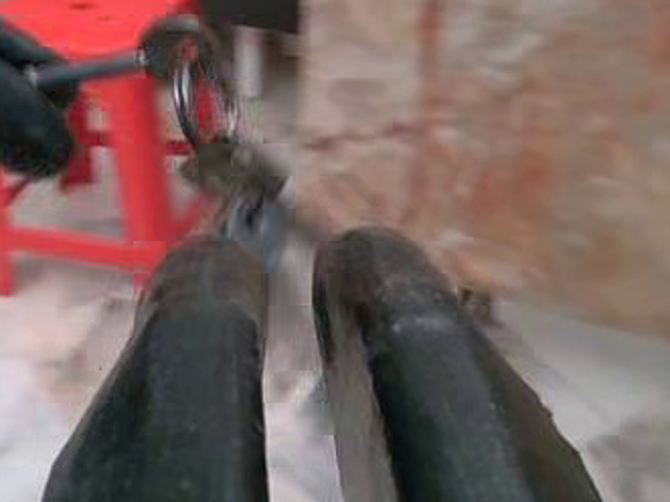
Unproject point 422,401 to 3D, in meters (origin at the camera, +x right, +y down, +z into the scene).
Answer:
(0.007, 0.011, 0.064)

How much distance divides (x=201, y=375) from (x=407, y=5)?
2.821ft

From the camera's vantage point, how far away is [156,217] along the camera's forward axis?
1.176 metres

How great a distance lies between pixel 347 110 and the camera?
3.143 ft

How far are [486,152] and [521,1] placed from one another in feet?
0.557

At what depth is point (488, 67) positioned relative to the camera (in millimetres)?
878

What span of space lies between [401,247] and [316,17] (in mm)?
868

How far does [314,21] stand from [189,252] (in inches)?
34.33

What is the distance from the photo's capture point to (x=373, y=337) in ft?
0.237

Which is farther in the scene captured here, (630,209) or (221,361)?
(630,209)

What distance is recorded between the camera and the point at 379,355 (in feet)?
0.230

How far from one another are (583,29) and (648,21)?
0.193ft

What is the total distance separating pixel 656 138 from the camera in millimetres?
860

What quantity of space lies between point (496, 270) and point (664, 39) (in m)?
0.316

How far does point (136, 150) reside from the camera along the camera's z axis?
3.687 ft

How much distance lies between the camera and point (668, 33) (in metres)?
0.806

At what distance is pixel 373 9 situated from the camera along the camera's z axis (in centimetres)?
88.7

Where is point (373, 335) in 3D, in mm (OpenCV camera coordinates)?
(3, 7, 73)

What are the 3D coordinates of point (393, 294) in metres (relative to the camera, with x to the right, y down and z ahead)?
(0.005, 0.004, 0.077)
